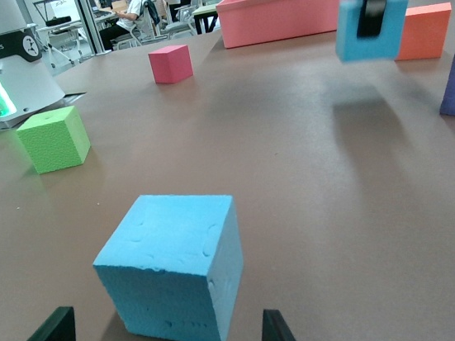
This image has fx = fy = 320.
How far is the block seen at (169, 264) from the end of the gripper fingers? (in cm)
It measures 3.3 cm.
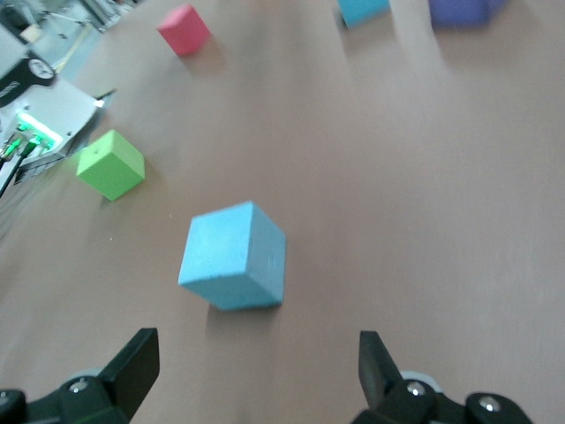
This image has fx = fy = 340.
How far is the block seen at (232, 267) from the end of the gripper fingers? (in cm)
It measures 8.4 cm.
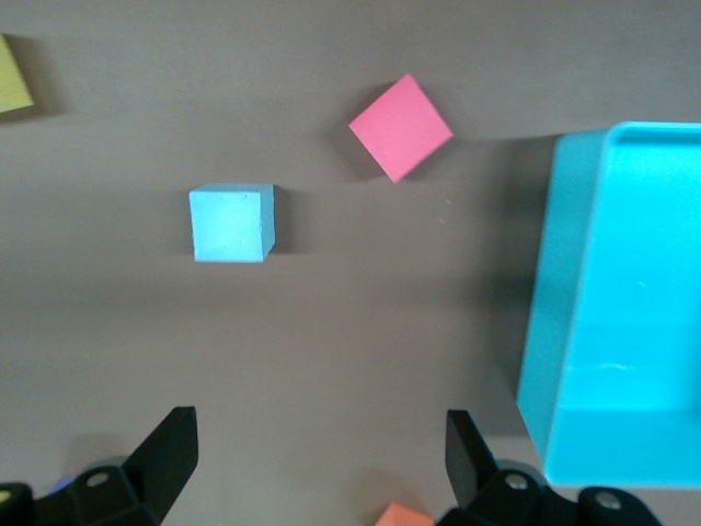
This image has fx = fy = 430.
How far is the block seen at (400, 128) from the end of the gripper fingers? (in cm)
It measures 24.6 cm.
